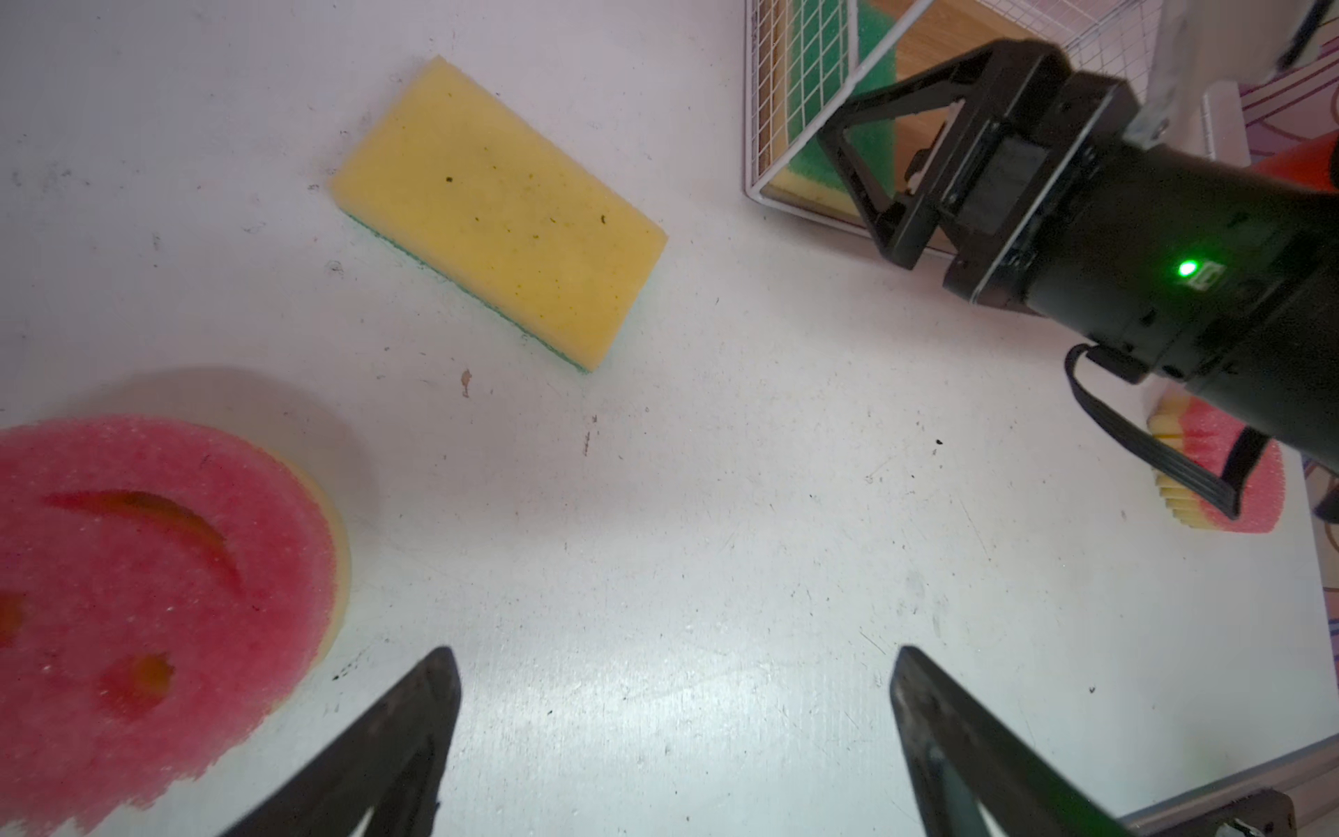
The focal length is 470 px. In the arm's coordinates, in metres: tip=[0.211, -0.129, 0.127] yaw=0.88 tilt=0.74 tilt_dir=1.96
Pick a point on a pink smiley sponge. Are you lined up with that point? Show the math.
Pink smiley sponge: pixel (146, 595)
Spot straight below the gripper: (567, 584)
Offset right in the image ≈ -0.120 m
Offset up in the image ≈ 0.010 m, ignoring height (the point only appears below the landing spot because of the viewpoint)
Image right, in the arm's axes = (cos(yaw), sin(yaw)) = (cos(0.88), sin(0.88)) = (0.637, 0.771)
Image up, in the arm's axes = (-sin(yaw), cos(yaw)) = (-0.771, 0.637)
Move = offset right * image right + offset up * image up = -0.120 * (0.637, 0.771) + 0.010 * (-0.771, 0.637) = (-0.084, -0.086) m
Target = tip + move = (0.211, -0.129) + (-0.084, -0.086) = (0.127, -0.215) m
Distance to move = sqrt((-0.084)^2 + (-0.086)^2) = 0.120 m
Lined up (within 0.02 m)? 0.120 >= 0.02, so no
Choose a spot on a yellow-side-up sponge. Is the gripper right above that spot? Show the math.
Yellow-side-up sponge: pixel (501, 210)
Spot straight below the gripper: (567, 584)
Offset right in the image ≈ -0.036 m
Offset up in the image ≈ 0.141 m
Image right, in the arm's axes = (cos(yaw), sin(yaw)) = (cos(0.88), sin(0.88)) = (0.637, 0.771)
Image up, in the arm's axes = (-sin(yaw), cos(yaw)) = (-0.771, 0.637)
Move = offset right * image right + offset up * image up = -0.036 * (0.637, 0.771) + 0.141 * (-0.771, 0.637) = (-0.132, 0.062) m
Target = tip + move = (0.211, -0.129) + (-0.132, 0.062) = (0.079, -0.067) m
Distance to move = sqrt((-0.132)^2 + 0.062^2) = 0.146 m
Lined up (within 0.02 m)? 0.146 >= 0.02, so no
